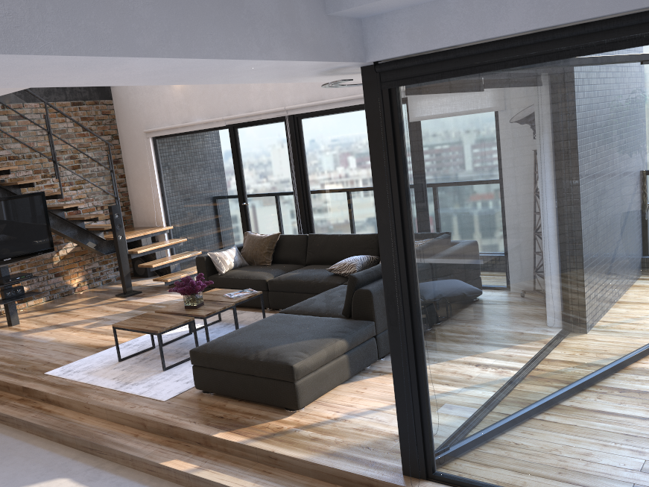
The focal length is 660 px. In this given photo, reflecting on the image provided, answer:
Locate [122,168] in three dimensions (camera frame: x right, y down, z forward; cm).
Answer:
(-305, -112, 992)

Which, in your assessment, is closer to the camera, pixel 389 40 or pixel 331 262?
pixel 389 40

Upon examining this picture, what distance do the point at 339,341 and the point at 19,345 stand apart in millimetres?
3954

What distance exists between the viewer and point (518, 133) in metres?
2.75

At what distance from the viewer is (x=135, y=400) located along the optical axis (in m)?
4.87

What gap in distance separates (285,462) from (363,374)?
4.10 feet

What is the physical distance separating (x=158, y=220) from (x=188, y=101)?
1886 millimetres

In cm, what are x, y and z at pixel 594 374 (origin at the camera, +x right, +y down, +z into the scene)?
(112, 54, 276)

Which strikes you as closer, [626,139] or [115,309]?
[626,139]

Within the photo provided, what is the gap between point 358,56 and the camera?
286 centimetres

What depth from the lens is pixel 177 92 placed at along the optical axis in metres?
8.94

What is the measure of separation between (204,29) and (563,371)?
6.55 ft

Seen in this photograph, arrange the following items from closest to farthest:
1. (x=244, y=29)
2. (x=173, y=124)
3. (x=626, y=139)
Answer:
(x=244, y=29) → (x=626, y=139) → (x=173, y=124)

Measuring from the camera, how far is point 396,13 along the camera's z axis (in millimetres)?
2780

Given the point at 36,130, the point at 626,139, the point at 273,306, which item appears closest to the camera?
the point at 626,139

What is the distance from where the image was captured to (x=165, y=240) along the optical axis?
972cm

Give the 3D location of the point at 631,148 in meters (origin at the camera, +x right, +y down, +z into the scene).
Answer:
(1.15, -0.36, 2.51)

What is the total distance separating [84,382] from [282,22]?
3.97 metres

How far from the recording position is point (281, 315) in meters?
5.39

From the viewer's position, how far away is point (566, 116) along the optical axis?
8.60ft

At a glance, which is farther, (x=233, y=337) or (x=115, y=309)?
(x=115, y=309)

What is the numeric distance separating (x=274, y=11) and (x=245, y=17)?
0.17m

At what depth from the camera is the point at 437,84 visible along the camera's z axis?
291 cm
